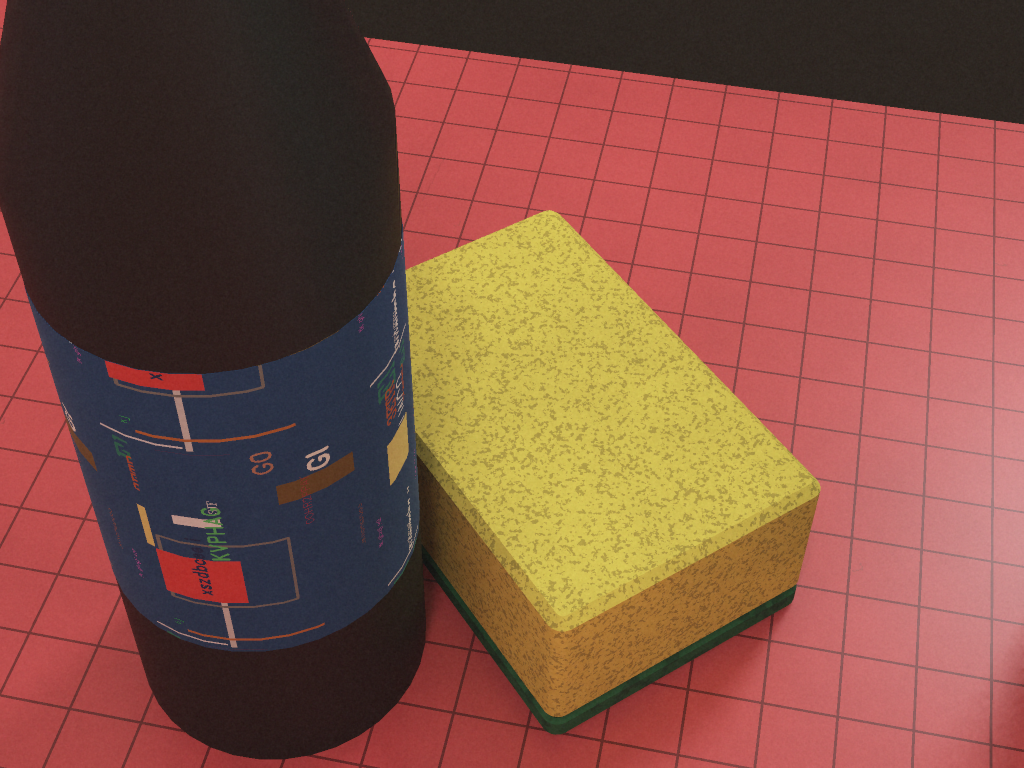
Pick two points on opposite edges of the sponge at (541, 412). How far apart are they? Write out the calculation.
Physical size ~ 10.5 cm
Opposite edges: (430, 260), (712, 648)
Size in pixels = sqrt((712 - 430)**2 + (648 - 260)**2) = 480 px
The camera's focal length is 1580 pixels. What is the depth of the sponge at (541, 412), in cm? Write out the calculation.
Distance = focal length * physical size / size in pixels = 1580 * 10.5 / 480 = 34.6 cm
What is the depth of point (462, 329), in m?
0.341
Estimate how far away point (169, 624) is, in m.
0.287
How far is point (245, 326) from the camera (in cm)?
22.6
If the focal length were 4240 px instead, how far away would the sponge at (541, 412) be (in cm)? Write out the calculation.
Distance = focal length * physical size / size in pixels = 4240 * 10.5 / 480 = 92.8 cm
